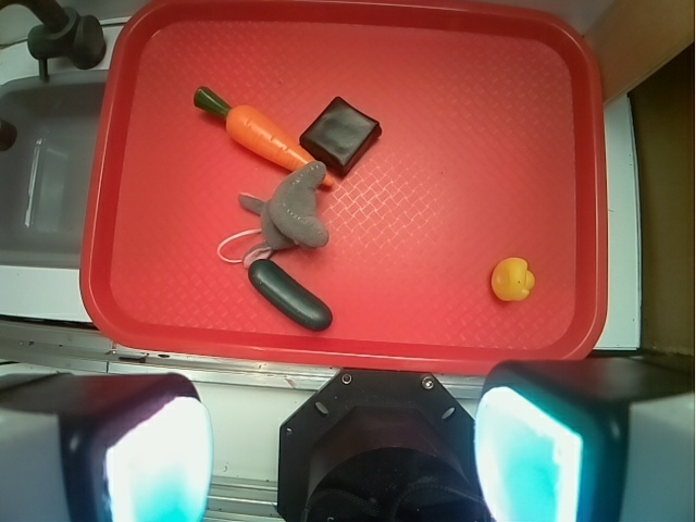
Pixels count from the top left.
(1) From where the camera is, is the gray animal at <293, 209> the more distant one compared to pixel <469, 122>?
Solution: Nope.
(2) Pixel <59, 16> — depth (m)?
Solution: 0.266
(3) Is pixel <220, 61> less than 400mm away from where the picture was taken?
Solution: Yep.
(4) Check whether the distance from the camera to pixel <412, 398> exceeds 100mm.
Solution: Yep.
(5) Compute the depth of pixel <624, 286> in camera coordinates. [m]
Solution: 0.275
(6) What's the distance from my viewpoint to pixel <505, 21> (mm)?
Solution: 281
